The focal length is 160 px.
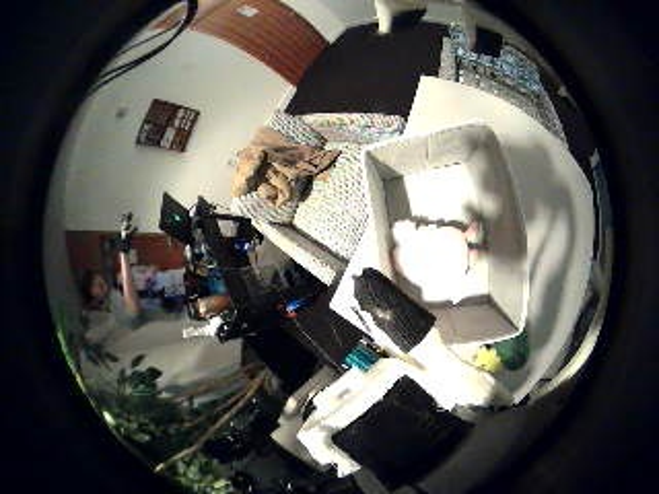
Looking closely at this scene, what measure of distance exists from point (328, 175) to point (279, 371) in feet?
5.007

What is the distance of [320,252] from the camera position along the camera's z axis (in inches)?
31.54

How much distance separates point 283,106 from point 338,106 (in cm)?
106.0

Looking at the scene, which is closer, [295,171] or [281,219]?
[295,171]

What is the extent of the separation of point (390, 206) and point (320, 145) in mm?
769

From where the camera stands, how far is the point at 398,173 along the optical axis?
1.032 ft

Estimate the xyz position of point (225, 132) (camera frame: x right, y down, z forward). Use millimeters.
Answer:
(-1324, -1447, 1509)

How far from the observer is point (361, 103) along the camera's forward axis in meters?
1.207

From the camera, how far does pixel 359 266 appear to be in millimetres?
388

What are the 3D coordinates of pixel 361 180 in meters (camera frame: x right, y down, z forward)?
(0.172, -0.313, 0.726)

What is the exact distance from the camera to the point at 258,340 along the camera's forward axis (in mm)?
1249

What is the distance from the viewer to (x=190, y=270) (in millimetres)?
856

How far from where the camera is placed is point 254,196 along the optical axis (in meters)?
0.773

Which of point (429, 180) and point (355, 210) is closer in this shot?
point (429, 180)

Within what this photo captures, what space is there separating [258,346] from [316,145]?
1684 mm

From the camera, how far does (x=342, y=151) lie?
79.7 cm

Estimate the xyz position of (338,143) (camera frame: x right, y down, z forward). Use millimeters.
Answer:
(72, -597, 823)

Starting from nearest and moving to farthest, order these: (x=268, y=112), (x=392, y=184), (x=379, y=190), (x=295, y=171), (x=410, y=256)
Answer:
1. (x=410, y=256)
2. (x=379, y=190)
3. (x=392, y=184)
4. (x=295, y=171)
5. (x=268, y=112)

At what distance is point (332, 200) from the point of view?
81.7cm

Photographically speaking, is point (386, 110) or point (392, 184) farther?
point (386, 110)

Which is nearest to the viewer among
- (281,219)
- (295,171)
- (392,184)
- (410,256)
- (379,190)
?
(410,256)

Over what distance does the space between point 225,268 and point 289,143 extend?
2.415 ft

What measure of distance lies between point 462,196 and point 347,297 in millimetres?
380
